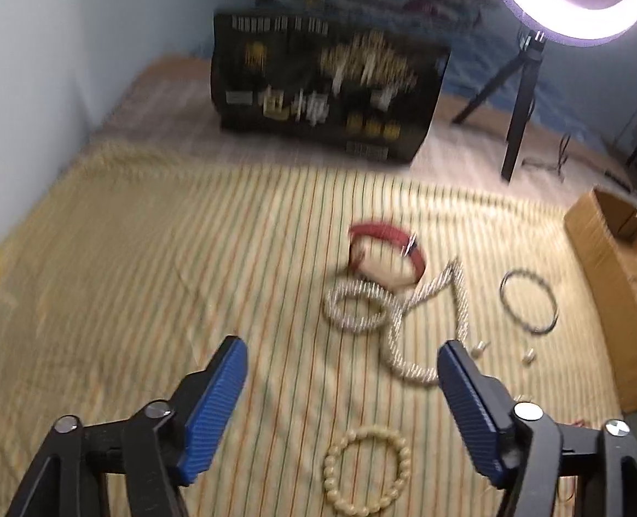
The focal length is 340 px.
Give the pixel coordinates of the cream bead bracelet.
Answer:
[366,473]

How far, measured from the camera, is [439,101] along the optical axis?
0.493 meters

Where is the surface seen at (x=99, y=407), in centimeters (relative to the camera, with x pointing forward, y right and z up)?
(17.9, -15.1, -10.1)

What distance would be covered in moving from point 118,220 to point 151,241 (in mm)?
46

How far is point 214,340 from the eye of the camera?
0.725ft

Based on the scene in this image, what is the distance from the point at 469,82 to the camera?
0.638 metres

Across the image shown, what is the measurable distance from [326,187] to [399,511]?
282mm

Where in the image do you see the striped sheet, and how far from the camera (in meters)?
(120, 251), 0.248 meters

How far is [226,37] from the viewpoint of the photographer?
0.280 m

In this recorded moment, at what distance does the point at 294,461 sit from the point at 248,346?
8.3 centimetres

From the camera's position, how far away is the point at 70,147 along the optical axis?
1.034 feet

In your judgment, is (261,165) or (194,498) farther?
(261,165)

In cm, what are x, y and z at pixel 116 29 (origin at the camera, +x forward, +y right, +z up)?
(31.9, -28.3, 31.1)

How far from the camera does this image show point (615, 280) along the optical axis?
0.788 ft

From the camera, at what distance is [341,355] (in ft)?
0.751

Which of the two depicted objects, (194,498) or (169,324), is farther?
(169,324)

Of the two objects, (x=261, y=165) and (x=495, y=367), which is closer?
(x=495, y=367)

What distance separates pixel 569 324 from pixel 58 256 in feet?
1.583

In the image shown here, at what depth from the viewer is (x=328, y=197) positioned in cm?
31.4
